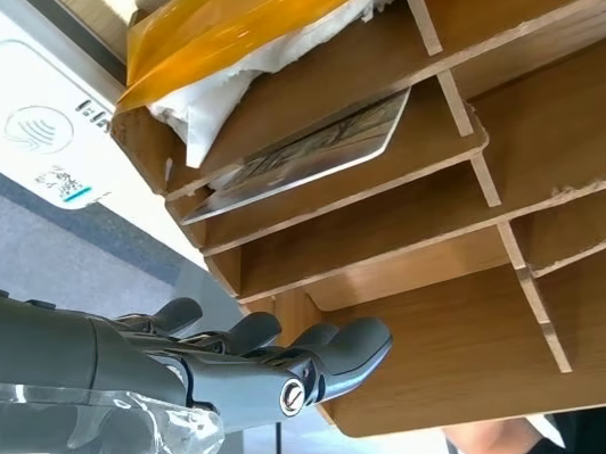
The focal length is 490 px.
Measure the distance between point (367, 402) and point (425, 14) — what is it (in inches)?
6.27

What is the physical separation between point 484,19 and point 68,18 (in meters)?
0.15

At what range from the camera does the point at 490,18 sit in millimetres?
131

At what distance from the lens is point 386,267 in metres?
0.23

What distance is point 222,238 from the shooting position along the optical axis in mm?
176

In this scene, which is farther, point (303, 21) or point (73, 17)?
point (73, 17)

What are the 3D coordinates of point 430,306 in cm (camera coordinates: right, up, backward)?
(5.6, -3.6, -22.9)

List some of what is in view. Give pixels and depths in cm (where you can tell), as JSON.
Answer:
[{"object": "grey card", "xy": [303, 153]}, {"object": "white card reader", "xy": [11, 114], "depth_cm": 19.2}]

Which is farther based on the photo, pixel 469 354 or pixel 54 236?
pixel 54 236

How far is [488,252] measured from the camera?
21.7cm

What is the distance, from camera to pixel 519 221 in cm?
17.4

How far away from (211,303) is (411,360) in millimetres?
1153

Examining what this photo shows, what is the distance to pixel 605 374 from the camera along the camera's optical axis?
187 millimetres

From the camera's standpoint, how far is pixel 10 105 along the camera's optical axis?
189 mm

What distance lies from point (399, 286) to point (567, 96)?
10.6 cm

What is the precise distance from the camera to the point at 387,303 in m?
0.24

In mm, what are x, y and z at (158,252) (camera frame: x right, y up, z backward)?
(-513, -89, -1695)

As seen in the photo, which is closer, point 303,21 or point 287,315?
point 303,21
